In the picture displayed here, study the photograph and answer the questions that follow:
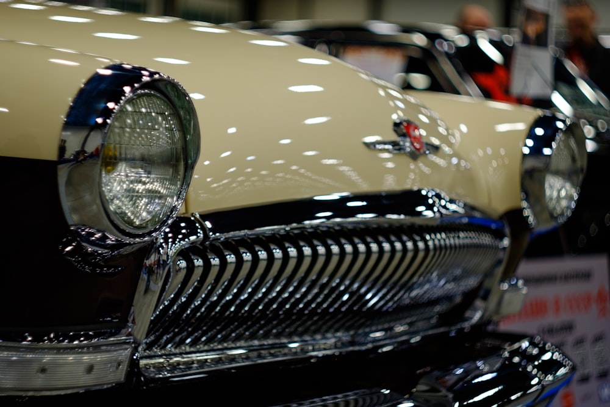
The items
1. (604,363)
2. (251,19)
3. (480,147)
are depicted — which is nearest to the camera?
(480,147)

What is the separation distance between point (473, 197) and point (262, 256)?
685 millimetres

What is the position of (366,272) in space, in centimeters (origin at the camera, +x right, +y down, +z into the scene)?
(12, 13, 149)

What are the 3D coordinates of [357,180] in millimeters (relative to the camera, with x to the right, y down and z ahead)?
(97, -42, 1451)

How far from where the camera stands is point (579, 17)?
4562 mm

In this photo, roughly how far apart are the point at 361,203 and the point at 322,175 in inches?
3.7

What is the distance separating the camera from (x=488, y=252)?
185 cm

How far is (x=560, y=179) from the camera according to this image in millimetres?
1908

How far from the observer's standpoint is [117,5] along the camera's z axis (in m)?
7.68

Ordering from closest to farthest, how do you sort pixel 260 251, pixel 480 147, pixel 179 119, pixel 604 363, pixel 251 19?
pixel 179 119 < pixel 260 251 < pixel 480 147 < pixel 604 363 < pixel 251 19

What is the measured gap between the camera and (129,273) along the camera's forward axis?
1074 mm

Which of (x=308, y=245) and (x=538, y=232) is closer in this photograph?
(x=308, y=245)

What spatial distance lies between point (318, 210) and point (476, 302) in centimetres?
77

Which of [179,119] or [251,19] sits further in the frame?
[251,19]

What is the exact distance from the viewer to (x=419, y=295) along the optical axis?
1.71 metres

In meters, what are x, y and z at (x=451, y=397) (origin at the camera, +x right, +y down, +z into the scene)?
(0.27, 0.36, 1.45)

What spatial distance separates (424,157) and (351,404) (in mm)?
562

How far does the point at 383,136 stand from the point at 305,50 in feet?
0.94

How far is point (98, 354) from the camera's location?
3.47 feet

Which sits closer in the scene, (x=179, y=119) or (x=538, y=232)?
(x=179, y=119)

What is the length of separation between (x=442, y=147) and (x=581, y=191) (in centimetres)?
159

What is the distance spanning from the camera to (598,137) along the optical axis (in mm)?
3213

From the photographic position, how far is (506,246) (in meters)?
1.89
